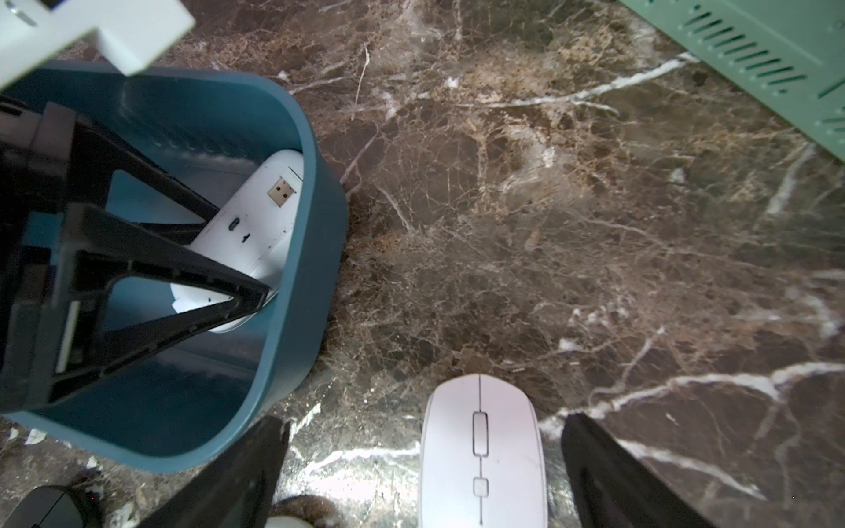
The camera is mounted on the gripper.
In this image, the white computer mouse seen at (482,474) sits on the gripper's right.
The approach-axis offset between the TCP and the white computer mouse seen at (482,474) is 1.7cm.
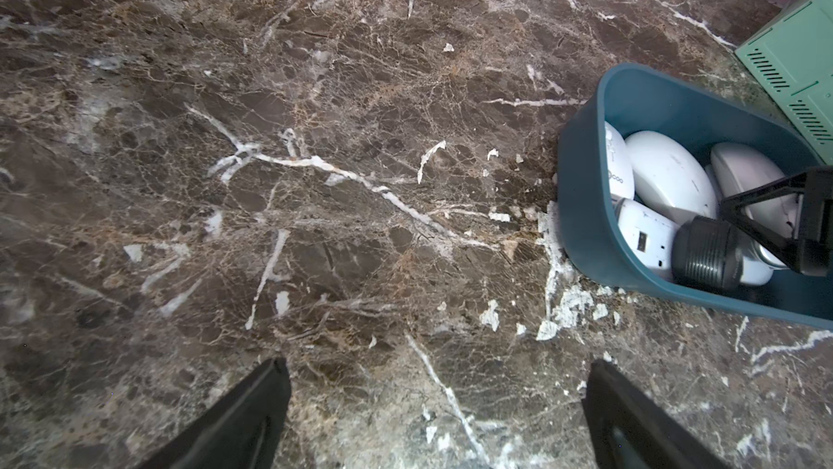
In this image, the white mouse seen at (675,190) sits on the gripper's right.
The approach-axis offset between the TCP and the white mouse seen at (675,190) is 17.1cm.
